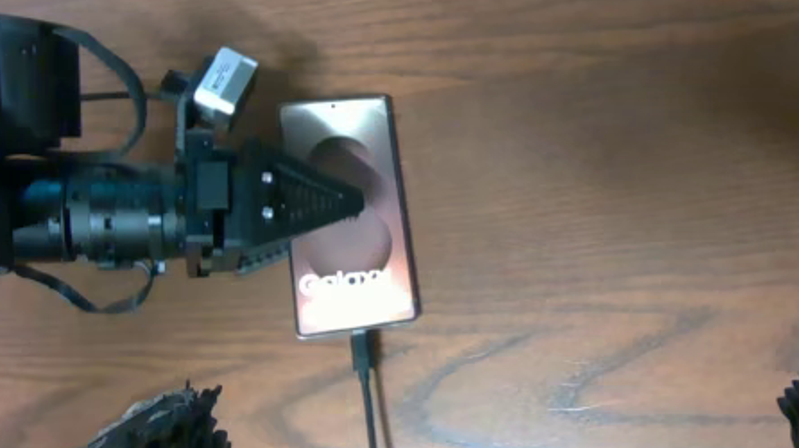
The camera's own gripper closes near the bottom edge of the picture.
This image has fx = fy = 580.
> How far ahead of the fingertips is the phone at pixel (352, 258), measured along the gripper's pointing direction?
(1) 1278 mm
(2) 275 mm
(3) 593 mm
(2) 275 mm
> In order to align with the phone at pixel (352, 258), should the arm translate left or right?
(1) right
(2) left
(2) left
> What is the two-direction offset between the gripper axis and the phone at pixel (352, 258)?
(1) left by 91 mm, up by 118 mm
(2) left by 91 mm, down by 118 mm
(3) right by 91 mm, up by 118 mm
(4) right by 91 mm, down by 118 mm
(2) left by 91 mm, down by 118 mm
